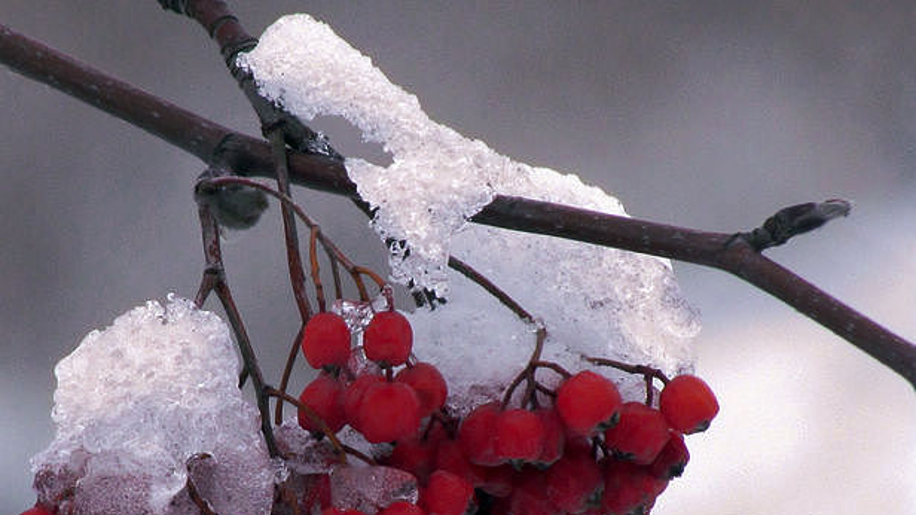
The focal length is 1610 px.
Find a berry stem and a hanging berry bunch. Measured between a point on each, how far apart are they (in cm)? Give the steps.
Berry stem: pixel (232, 316), depth: about 25.4 cm
Hanging berry bunch: pixel (329, 463), depth: about 25.0 cm
Offset in the image plane: about 2.8 cm
Depth offset = 25.4 - 25.0 = 0.4 cm
Distance = sqrt(offset in the image plane^2 + depth offset^2) = sqrt(2.8^2 + 0.4^2) = 2.8 cm
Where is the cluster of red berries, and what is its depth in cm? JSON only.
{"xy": [424, 514], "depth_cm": 24.1}
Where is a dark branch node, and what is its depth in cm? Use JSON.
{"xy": [793, 224], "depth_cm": 23.9}
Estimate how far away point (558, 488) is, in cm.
24.9
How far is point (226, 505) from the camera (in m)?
0.246
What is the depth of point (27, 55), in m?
0.280
